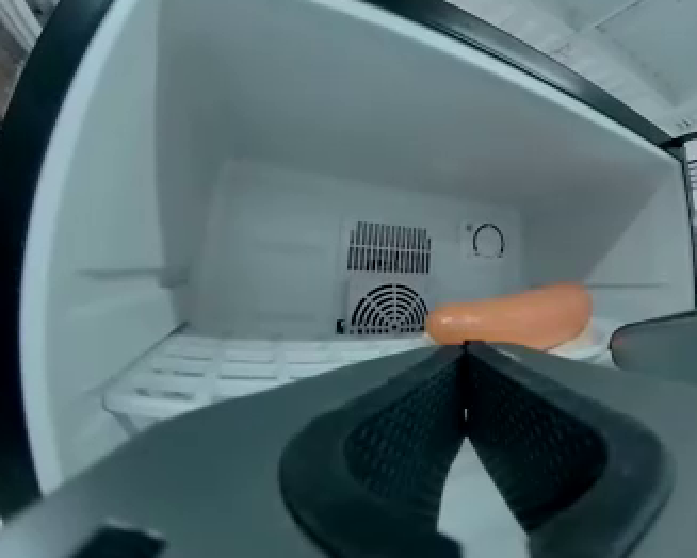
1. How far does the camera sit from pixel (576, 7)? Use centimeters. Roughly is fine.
124
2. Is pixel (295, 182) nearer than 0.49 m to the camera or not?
yes
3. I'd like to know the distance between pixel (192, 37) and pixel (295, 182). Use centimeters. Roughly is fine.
19
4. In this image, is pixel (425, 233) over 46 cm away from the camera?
no
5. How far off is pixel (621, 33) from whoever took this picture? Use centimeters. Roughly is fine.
129
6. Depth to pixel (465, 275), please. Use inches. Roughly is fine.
14
